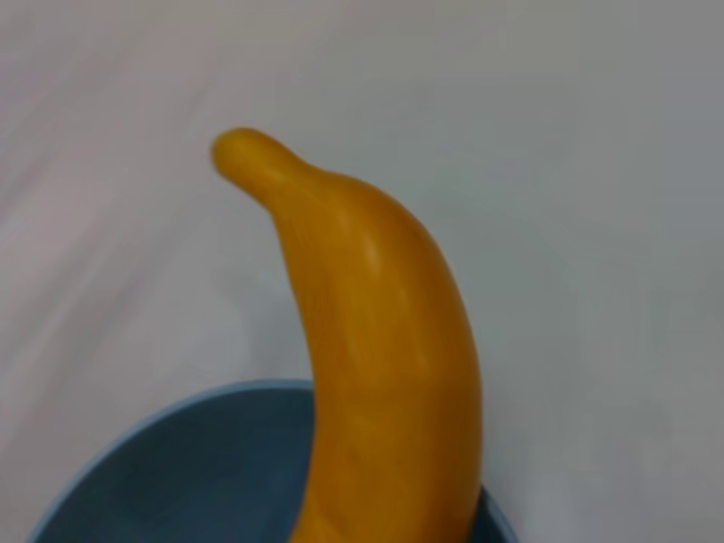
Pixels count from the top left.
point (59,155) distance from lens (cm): 35.1
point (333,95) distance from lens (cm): 33.1
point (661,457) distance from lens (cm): 23.0
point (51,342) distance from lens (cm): 29.5
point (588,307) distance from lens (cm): 25.8
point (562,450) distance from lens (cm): 23.6
